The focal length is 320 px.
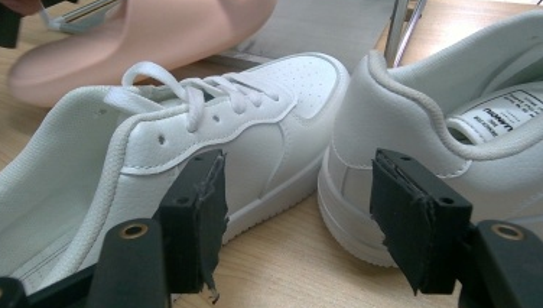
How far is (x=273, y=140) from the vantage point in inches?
6.59

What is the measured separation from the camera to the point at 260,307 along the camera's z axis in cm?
16.6

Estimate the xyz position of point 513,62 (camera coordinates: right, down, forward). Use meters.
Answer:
(0.140, -0.053, 0.180)

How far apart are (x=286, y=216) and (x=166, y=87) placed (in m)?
0.108

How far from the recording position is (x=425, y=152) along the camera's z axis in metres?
0.123

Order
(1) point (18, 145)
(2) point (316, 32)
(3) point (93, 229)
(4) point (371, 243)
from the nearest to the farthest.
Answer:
(3) point (93, 229)
(4) point (371, 243)
(1) point (18, 145)
(2) point (316, 32)

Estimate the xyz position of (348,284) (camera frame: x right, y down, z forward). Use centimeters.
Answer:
(4.2, 7.1, 17.1)

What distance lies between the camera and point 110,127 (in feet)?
0.501

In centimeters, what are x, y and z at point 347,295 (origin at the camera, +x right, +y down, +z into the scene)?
(4.1, 7.6, 16.7)

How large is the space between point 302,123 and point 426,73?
7.3cm

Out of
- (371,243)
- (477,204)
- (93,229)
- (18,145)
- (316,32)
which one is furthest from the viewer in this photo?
(316,32)

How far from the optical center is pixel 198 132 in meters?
0.133

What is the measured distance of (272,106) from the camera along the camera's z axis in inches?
6.71

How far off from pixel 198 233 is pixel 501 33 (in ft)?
0.570

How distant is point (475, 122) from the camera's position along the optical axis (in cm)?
16.6

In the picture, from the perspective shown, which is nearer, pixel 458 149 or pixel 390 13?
pixel 458 149

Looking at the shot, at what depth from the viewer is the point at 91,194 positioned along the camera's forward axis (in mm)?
177

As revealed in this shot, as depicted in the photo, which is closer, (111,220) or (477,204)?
(111,220)

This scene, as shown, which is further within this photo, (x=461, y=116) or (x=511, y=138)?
(x=461, y=116)

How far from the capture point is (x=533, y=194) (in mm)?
133

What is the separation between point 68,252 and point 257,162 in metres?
0.091

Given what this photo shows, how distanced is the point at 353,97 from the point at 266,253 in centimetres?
10.5
